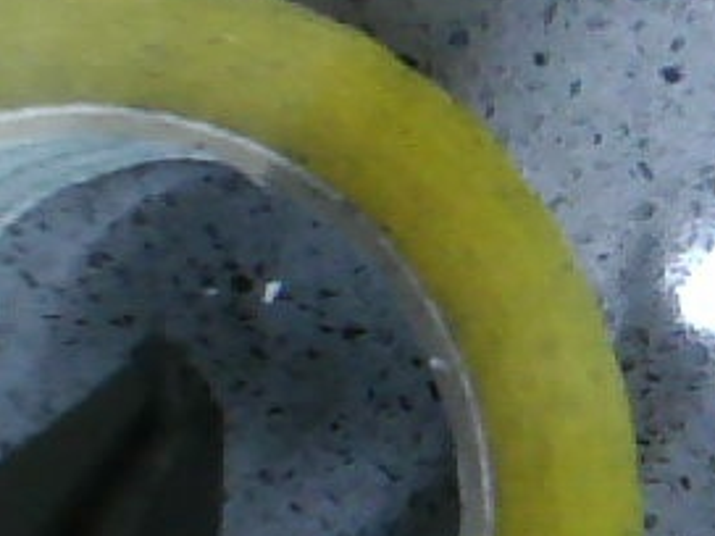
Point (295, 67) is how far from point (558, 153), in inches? 2.2
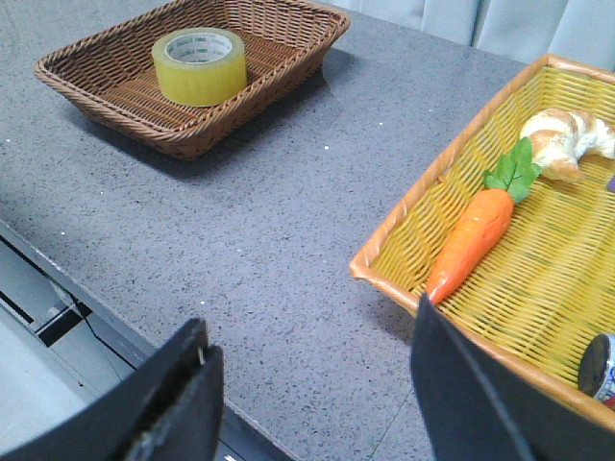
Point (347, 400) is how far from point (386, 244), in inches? 4.6
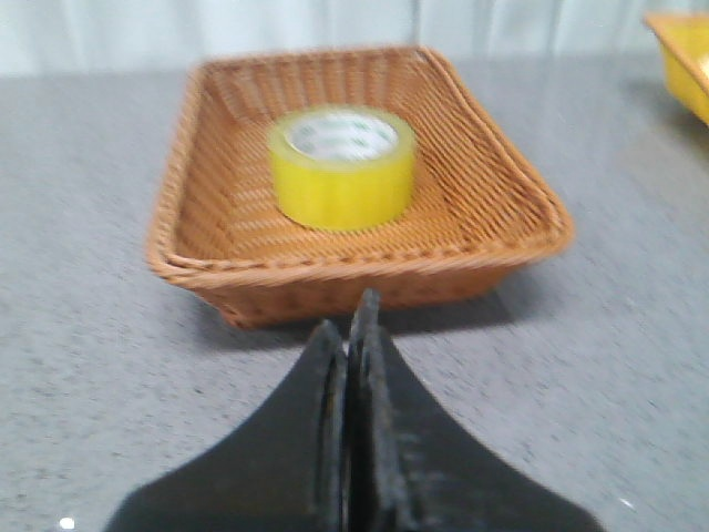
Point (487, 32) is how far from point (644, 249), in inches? 17.0
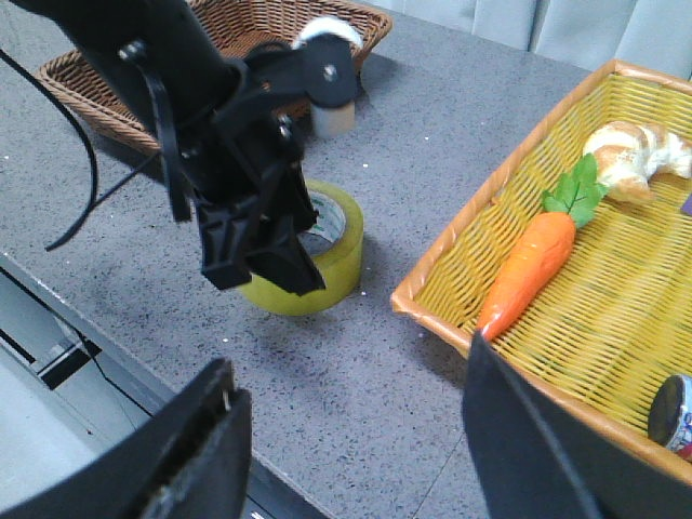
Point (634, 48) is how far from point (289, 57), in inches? 21.7
